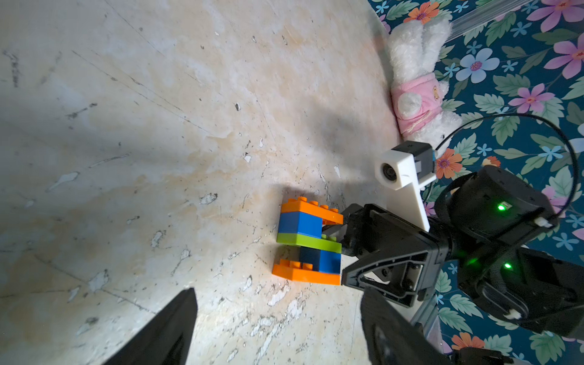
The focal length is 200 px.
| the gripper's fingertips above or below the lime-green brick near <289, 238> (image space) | below |
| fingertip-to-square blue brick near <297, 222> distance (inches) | 4.0 |
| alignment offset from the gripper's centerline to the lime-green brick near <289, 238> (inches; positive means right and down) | 0.3, 1.8 |
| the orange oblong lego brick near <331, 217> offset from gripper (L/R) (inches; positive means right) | 2.1 |
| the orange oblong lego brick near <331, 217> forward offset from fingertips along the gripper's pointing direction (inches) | 4.7 |
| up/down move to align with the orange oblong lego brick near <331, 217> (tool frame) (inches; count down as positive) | 1.7 |
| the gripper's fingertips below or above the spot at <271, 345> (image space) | above |
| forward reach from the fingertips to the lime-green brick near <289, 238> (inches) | 3.5 |
